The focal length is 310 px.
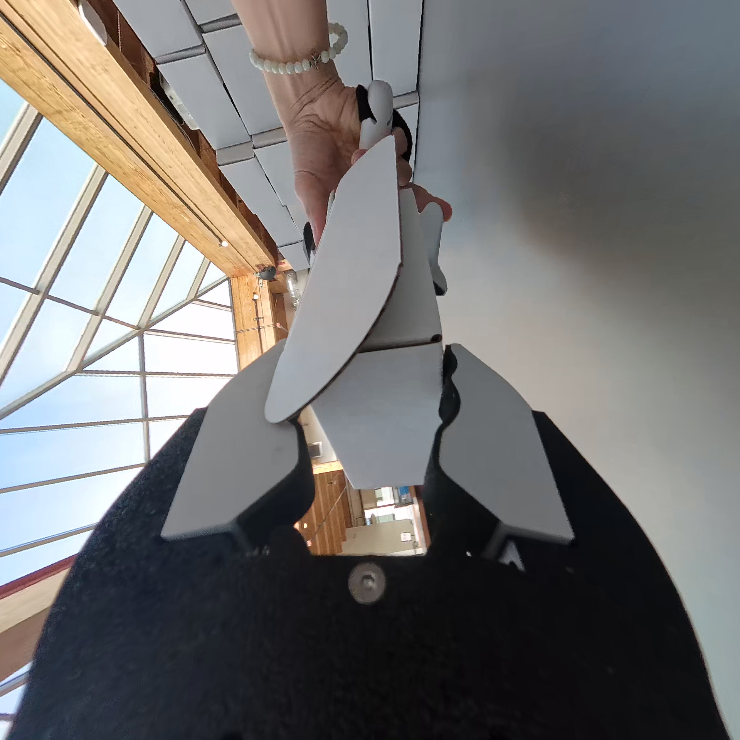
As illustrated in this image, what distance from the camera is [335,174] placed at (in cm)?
25.6

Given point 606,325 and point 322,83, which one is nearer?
point 606,325

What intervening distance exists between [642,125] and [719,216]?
0.148 ft

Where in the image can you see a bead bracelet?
(298,67)

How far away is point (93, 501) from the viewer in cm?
468.7

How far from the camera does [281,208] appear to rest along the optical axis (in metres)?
0.516

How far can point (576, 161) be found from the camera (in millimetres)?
145

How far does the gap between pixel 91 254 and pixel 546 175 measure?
6.420 metres

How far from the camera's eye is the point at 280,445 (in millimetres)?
77

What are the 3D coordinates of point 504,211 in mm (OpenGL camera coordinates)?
(97, 114, -224)

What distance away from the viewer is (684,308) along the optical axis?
0.108m

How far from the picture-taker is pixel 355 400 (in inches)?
5.00

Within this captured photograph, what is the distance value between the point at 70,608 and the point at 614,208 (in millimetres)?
199

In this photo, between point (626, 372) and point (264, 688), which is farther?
point (626, 372)

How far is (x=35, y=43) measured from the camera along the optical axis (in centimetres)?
292.6

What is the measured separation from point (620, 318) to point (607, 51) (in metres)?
0.102

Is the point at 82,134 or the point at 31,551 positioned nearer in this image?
the point at 82,134

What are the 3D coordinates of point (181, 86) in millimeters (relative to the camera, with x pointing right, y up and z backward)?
(-200, 301, -330)
